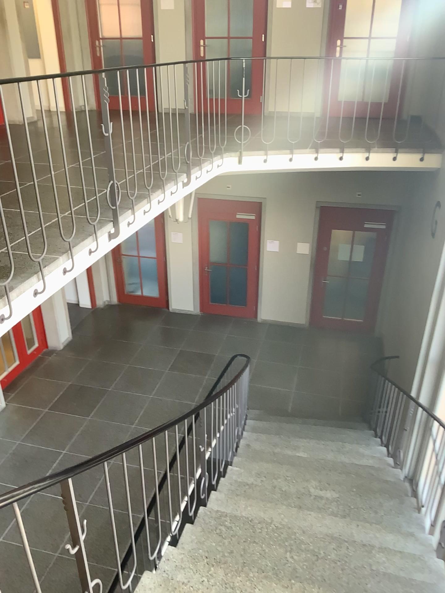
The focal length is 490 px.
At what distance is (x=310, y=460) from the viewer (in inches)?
192

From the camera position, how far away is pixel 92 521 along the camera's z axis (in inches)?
79.2

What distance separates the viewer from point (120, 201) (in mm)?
3465

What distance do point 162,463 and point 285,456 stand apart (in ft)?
8.40

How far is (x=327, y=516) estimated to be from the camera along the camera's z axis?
3607mm

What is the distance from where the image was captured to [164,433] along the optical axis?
8.66ft

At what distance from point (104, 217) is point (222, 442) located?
2.43 m

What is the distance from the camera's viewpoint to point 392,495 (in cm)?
423

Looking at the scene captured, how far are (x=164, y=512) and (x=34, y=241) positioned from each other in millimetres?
1689

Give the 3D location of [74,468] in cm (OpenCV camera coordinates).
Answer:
(-54, 63, 179)

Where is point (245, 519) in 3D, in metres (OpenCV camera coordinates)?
(0.16, 1.57, 3.46)

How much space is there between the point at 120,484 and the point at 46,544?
451 mm

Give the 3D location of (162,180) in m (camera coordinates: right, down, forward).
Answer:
(-0.49, -0.92, 3.98)

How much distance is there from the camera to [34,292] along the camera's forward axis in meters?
2.56

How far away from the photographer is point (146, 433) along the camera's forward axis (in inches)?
96.3

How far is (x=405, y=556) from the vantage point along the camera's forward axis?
3.16m
